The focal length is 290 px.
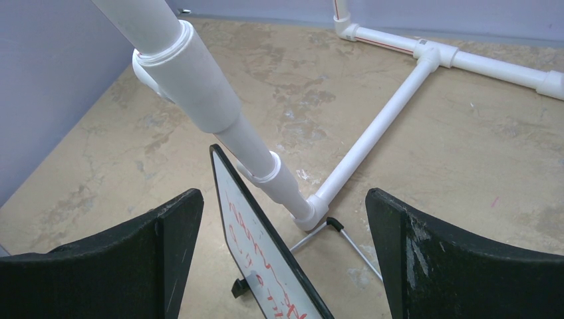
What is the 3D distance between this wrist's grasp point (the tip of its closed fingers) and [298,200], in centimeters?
18.4

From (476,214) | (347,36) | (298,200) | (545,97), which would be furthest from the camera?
(347,36)

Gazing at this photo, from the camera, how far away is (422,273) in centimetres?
8.9

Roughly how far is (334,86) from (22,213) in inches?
27.51

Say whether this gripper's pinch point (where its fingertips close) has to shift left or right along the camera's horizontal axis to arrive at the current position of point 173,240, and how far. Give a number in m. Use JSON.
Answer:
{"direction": "left", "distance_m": 0.042}

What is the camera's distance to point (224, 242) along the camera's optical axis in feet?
1.459

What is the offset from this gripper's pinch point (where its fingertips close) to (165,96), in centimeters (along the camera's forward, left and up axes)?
(2.5, 7.2, 6.6)

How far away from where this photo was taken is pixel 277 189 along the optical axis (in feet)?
0.922

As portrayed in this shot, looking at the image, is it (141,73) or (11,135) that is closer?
(141,73)

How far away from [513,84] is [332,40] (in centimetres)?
33.2

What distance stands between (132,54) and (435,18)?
30.03 inches

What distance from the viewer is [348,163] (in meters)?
0.423

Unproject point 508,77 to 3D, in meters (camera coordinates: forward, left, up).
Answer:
(0.433, -0.336, 0.131)

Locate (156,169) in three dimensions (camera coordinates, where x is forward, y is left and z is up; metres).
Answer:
(0.562, 0.255, -0.012)

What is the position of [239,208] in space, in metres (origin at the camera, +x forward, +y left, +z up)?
(0.260, 0.043, -0.040)

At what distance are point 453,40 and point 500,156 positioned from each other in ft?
0.828

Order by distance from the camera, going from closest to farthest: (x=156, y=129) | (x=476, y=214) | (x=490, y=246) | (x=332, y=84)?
(x=490, y=246) < (x=476, y=214) < (x=332, y=84) < (x=156, y=129)

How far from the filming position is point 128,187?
55.9cm

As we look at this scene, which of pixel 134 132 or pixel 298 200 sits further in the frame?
pixel 134 132

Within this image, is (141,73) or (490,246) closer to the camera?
(490,246)

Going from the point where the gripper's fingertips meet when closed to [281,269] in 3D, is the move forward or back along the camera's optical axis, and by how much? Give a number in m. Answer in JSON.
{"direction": "forward", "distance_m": 0.069}

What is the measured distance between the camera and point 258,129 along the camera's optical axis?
540 millimetres

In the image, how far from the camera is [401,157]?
43.4cm

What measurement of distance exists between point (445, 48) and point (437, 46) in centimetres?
1.2

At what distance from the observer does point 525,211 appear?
35.4cm

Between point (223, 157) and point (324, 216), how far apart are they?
0.713 feet

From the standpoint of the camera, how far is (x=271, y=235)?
0.206 m
